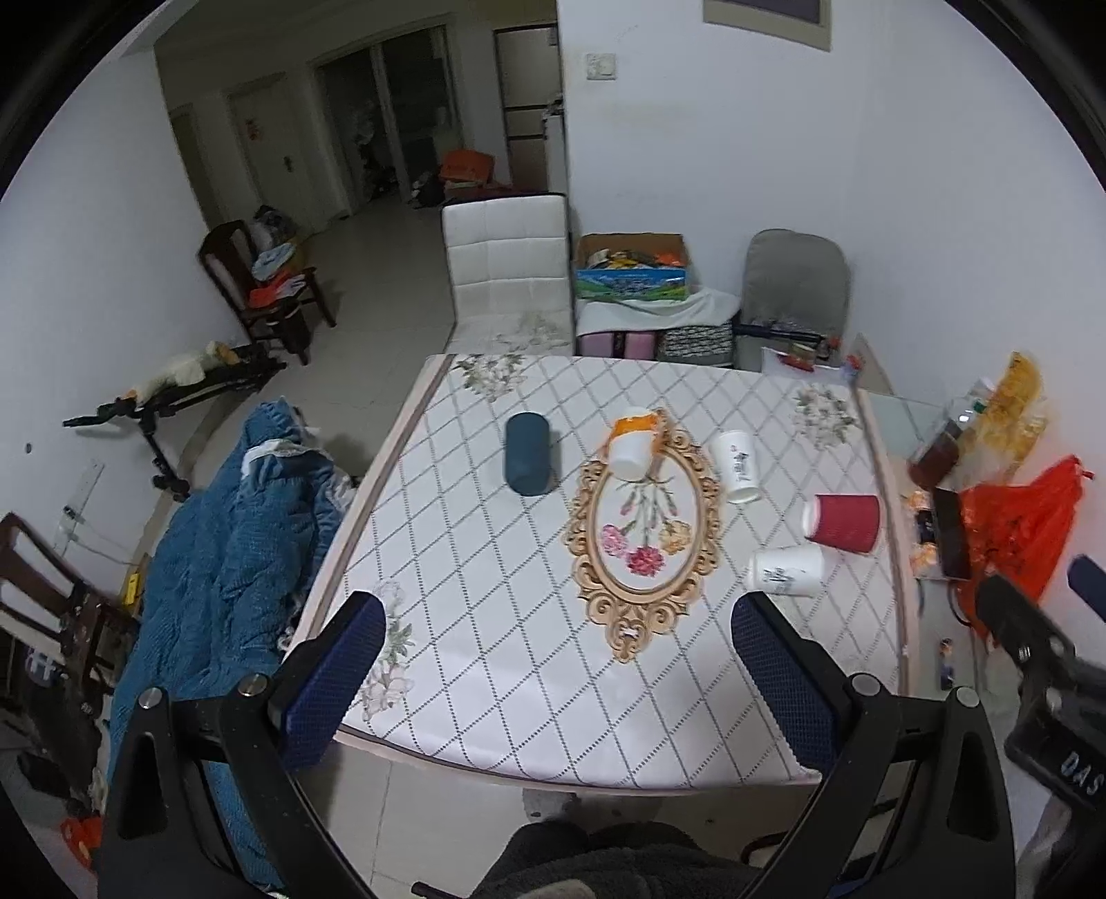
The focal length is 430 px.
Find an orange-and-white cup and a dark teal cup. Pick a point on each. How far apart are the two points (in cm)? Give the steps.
Orange-and-white cup: at (633, 442), depth ≈ 60.0 cm
Dark teal cup: at (530, 453), depth ≈ 60.4 cm
Gap across the image ≈ 14.8 cm
Depth gap = 60.4 - 60.0 = 0.4 cm
Total distance = √(gap across the image² + depth gap²) = √(14.8² + 0.4²) = 14.8 cm
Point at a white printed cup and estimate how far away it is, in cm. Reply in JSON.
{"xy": [786, 570], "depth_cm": 46.8}
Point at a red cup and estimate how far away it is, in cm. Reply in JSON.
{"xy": [842, 523], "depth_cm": 49.2}
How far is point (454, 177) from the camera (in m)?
3.273
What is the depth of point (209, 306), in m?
1.665
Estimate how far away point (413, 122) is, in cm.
314.0
